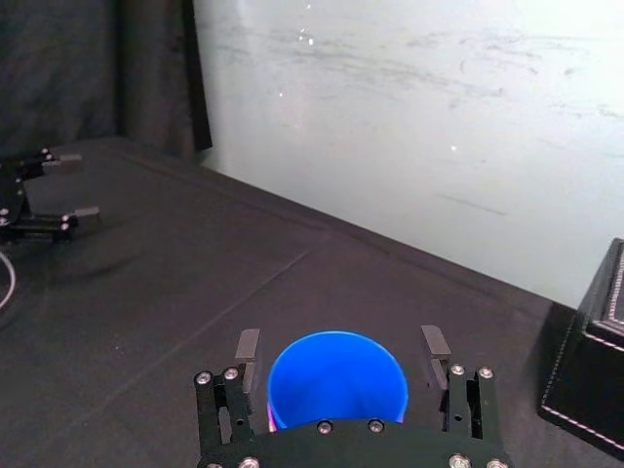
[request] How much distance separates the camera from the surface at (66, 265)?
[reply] 415 mm.
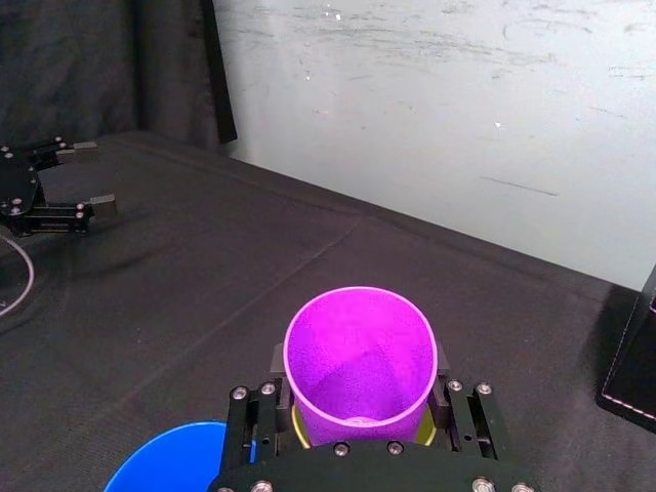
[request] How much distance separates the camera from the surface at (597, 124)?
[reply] 533 mm.
